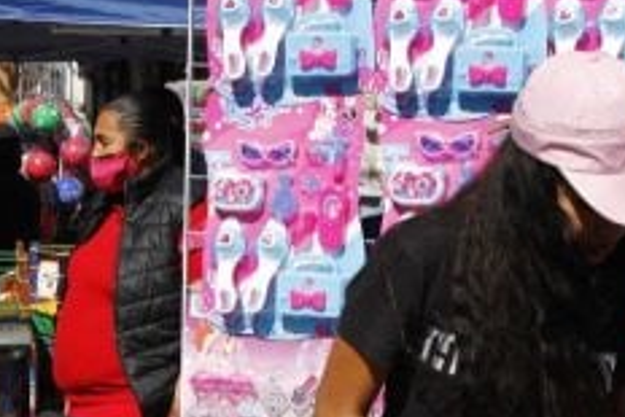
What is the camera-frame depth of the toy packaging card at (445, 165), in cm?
428.5
